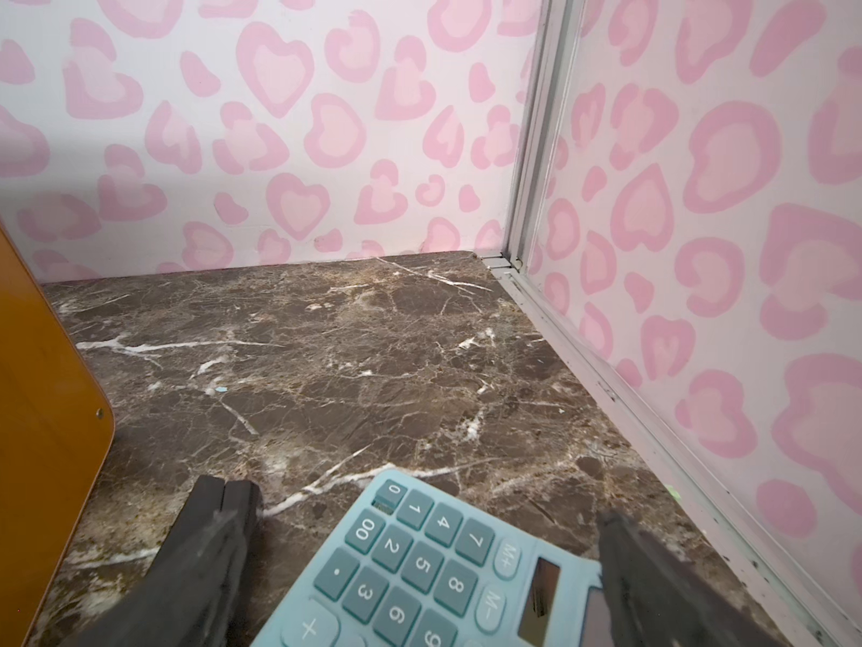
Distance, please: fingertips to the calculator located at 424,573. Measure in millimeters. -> Roughly 85 millimetres
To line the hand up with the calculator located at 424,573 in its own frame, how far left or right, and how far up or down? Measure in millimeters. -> Right by 1 millimetre; down by 77 millimetres
